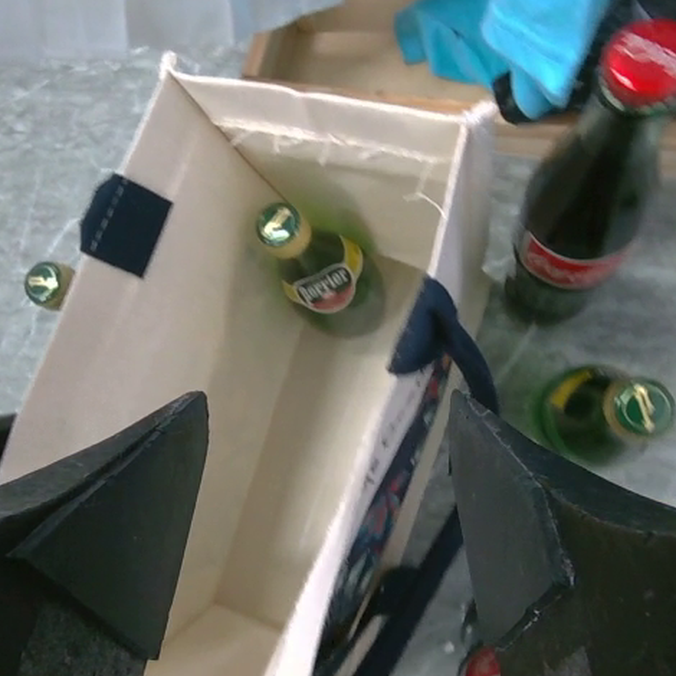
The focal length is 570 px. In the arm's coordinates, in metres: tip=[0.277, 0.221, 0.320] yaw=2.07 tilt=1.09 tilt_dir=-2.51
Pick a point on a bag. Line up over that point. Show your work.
Bag: pixel (322, 452)
Spot straight below the gripper: (385, 423)
Offset right in the picture ≈ -0.094 m
Offset up in the picture ≈ -0.011 m
Picture right, in the arm's axes = (cos(yaw), sin(yaw)) = (cos(2.07), sin(2.07)) = (-0.479, 0.878)
Picture up, in the arm's axes = (-sin(yaw), cos(yaw)) = (-0.878, -0.479)
Move = offset right × picture right + offset up × picture up = -0.094 × (-0.479, 0.878) + (-0.011) × (-0.878, -0.479) = (0.055, -0.077) m
Target = tip + move = (0.277, 0.221) + (0.055, -0.077) = (0.332, 0.144) m
Distance to move = √(0.055² + (-0.077)²) = 0.095 m
Lined up already (within 0.02 m)? 0.095 ≥ 0.02, so no
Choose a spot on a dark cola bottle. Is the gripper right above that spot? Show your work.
Dark cola bottle: pixel (590, 189)
Spot straight below the gripper: (385, 423)
Offset right in the picture ≈ 0.087 m
Offset up in the picture ≈ 0.096 m
Picture right, in the arm's axes = (cos(yaw), sin(yaw)) = (cos(2.07), sin(2.07)) = (-0.479, 0.878)
Picture up, in the arm's axes = (-sin(yaw), cos(yaw)) = (-0.878, -0.479)
Move = offset right × picture right + offset up × picture up = 0.087 × (-0.479, 0.878) + 0.096 × (-0.878, -0.479) = (-0.126, 0.030) m
Target = tip + move = (0.277, 0.221) + (-0.126, 0.030) = (0.151, 0.251) m
Distance to move = √((-0.126)² + 0.030²) = 0.130 m
Lined up (within 0.02 m)? 0.130 ≥ 0.02, so no
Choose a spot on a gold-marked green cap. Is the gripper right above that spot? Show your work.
Gold-marked green cap: pixel (48, 282)
Spot straight below the gripper: (385, 423)
Offset right in the picture ≈ -0.204 m
Offset up in the picture ≈ 0.084 m
Picture right, in the arm's axes = (cos(yaw), sin(yaw)) = (cos(2.07), sin(2.07)) = (-0.479, 0.878)
Picture up, in the arm's axes = (-sin(yaw), cos(yaw)) = (-0.878, -0.479)
Move = offset right × picture right + offset up × picture up = -0.204 × (-0.479, 0.878) + 0.084 × (-0.878, -0.479) = (0.024, -0.219) m
Target = tip + move = (0.277, 0.221) + (0.024, -0.219) = (0.301, 0.002) m
Distance to move = √(0.024² + (-0.219)²) = 0.220 m
Lined up (within 0.02 m)? 0.220 ≥ 0.02, so no
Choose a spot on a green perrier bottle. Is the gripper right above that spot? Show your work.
Green perrier bottle: pixel (331, 282)
Spot straight below the gripper: (385, 423)
Offset right in the picture ≈ -0.052 m
Offset up in the picture ≈ 0.092 m
Picture right, in the arm's axes = (cos(yaw), sin(yaw)) = (cos(2.07), sin(2.07)) = (-0.479, 0.878)
Picture up, in the arm's axes = (-sin(yaw), cos(yaw)) = (-0.878, -0.479)
Move = offset right × picture right + offset up × picture up = -0.052 × (-0.479, 0.878) + 0.092 × (-0.878, -0.479) = (-0.056, -0.090) m
Target = tip + move = (0.277, 0.221) + (-0.056, -0.090) = (0.221, 0.131) m
Distance to move = √((-0.056)² + (-0.090)²) = 0.106 m
Lined up (within 0.02 m)? 0.106 ≥ 0.02, so no
